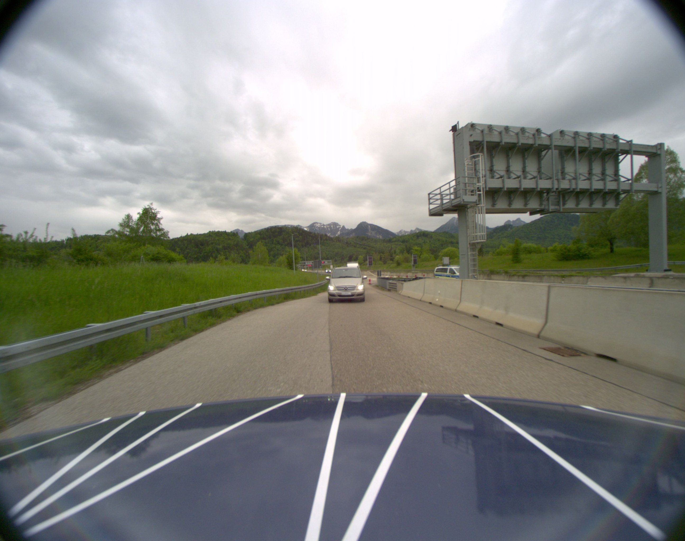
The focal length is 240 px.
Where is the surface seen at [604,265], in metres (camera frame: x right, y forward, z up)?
(38.60, 35.66, 1.21)

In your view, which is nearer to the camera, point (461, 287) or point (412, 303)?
point (461, 287)

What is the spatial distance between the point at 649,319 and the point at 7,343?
35.6 ft

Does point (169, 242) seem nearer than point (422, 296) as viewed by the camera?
No

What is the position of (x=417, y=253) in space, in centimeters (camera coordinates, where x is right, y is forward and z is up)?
(2313, 7589, 603)

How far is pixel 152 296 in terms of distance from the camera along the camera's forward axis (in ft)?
30.4

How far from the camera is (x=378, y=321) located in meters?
7.84

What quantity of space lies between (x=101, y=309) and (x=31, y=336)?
196cm

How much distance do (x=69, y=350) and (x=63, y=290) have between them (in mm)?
4752

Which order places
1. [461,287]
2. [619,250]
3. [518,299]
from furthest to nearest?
[619,250], [461,287], [518,299]

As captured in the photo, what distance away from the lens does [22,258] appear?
11.2 m

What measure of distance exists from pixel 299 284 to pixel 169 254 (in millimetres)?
12929

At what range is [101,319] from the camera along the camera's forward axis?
22.0 ft

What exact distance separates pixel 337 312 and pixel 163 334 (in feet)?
18.7

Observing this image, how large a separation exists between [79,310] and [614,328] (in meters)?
12.0

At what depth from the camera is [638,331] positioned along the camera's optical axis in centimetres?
359

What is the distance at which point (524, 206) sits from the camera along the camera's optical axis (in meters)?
14.3

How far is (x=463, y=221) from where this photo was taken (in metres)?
12.9

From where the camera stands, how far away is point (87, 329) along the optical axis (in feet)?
19.4

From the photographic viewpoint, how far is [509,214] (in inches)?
616

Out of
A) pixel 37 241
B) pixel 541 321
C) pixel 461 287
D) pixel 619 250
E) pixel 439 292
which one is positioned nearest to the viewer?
pixel 541 321

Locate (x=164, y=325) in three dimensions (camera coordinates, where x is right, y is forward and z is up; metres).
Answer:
(-4.22, 5.67, -1.24)

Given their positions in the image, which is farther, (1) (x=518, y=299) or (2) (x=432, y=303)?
(2) (x=432, y=303)
